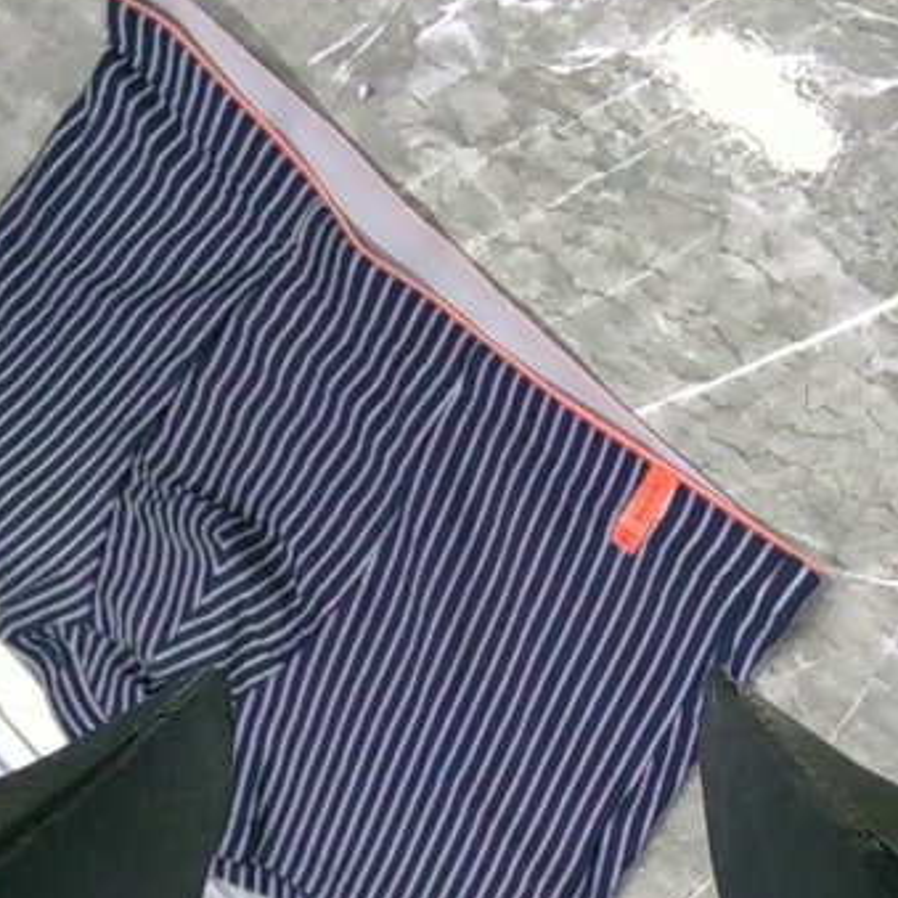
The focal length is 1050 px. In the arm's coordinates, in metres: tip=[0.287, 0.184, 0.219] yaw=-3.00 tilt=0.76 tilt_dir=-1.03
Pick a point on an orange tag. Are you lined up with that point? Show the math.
Orange tag: pixel (650, 501)
Where the gripper would land, going straight down: (709, 515)
Error right in the image ≈ -0.019 m
Error up in the image ≈ 0.004 m
Image right, in the arm's axes = (cos(yaw), sin(yaw)) = (cos(-3.00), sin(-3.00)) = (-0.990, -0.141)
Image up, in the arm's axes = (-sin(yaw), cos(yaw)) = (0.141, -0.990)
Move = error right × image right + error up × image up = -0.019 × (-0.990, -0.141) + 0.004 × (0.141, -0.990) = (0.019, -0.001) m
Target = tip + move = (0.287, 0.184) + (0.019, -0.001) = (0.306, 0.183) m
Distance to move = √(0.019² + (-0.001)²) = 0.019 m
Lined up (within 0.02 m)? 0.019 < 0.02, so yes
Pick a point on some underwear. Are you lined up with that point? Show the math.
Underwear: pixel (226, 422)
Where the gripper would land, going straight down: (709, 515)
Error right in the image ≈ -0.182 m
Error up in the image ≈ 0.028 m
Image right, in the arm's axes = (cos(yaw), sin(yaw)) = (cos(-3.00), sin(-3.00)) = (-0.990, -0.141)
Image up, in the arm's axes = (-sin(yaw), cos(yaw)) = (0.141, -0.990)
Move = error right × image right + error up × image up = -0.182 × (-0.990, -0.141) + 0.028 × (0.141, -0.990) = (0.184, -0.002) m
Target = tip + move = (0.287, 0.184) + (0.184, -0.002) = (0.471, 0.182) m
Distance to move = √(0.184² + (-0.002)²) = 0.184 m
Lined up (within 0.02 m)? 0.184 ≥ 0.02, so no
